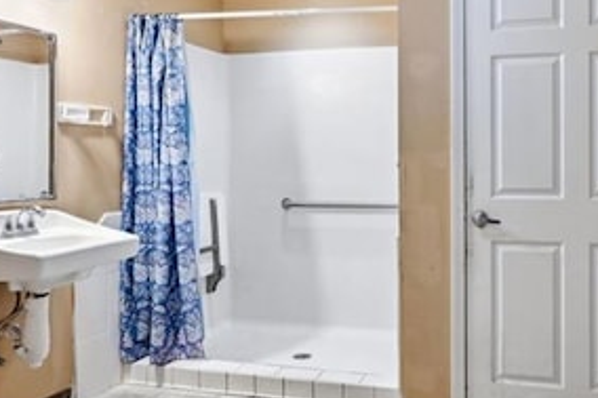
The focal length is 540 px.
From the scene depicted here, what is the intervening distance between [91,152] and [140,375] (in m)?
1.15

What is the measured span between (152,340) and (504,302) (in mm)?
1766

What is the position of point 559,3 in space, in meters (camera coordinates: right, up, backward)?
(1.01, 0.76, -1.88)

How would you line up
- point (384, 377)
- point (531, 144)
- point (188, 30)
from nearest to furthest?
point (531, 144), point (384, 377), point (188, 30)

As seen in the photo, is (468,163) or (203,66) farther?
(203,66)

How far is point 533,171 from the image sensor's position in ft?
6.48

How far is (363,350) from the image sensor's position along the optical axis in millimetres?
3279

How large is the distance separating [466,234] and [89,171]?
1819 millimetres

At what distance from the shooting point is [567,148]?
191 cm

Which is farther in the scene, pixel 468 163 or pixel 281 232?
pixel 281 232

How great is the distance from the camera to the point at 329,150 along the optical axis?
11.6 ft

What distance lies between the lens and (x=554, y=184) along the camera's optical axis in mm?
1943

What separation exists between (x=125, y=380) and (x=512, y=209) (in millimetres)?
2132

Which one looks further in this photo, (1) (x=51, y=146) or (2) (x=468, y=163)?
(1) (x=51, y=146)

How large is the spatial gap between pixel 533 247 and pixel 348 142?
5.51 ft

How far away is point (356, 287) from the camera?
11.5 feet

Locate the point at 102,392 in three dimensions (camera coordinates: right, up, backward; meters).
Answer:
(-0.89, -0.91, -2.90)

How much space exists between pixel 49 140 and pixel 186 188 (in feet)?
2.13

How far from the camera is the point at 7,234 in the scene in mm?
2310

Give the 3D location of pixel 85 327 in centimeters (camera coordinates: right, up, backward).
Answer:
(-95, -58, -281)

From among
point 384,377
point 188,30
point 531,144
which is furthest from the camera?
point 188,30

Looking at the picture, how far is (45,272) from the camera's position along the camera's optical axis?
6.72 ft

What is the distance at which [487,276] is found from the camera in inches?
82.3
